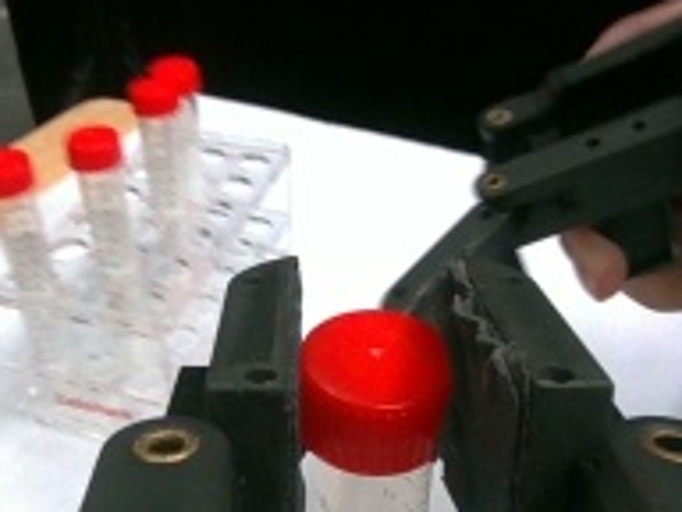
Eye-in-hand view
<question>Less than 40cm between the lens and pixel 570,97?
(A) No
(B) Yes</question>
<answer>(B) Yes</answer>
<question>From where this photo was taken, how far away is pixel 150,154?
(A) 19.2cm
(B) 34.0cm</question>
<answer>(B) 34.0cm</answer>
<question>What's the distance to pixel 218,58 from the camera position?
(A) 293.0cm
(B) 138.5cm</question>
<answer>(B) 138.5cm</answer>
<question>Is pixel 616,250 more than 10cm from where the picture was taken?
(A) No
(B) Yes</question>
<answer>(B) Yes</answer>
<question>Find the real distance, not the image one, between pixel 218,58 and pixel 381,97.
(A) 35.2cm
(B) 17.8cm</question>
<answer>(A) 35.2cm</answer>
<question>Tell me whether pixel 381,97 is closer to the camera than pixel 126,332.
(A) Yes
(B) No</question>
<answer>(B) No</answer>
